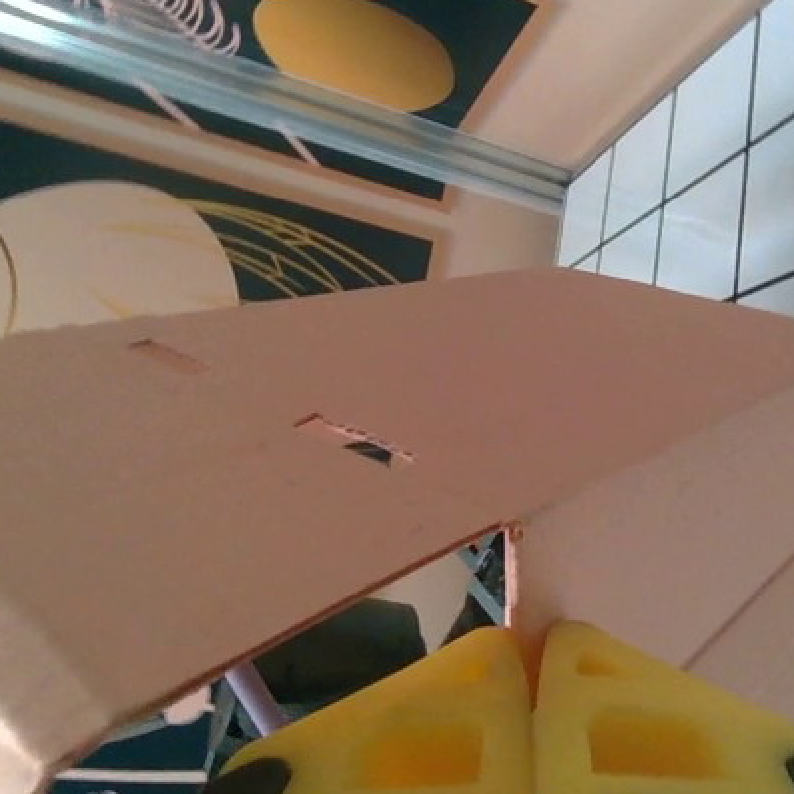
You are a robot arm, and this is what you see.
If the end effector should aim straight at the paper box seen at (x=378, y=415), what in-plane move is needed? Left: 2.1 centimeters / up: 2.0 centimeters.
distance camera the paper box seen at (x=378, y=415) 10.9 centimeters.
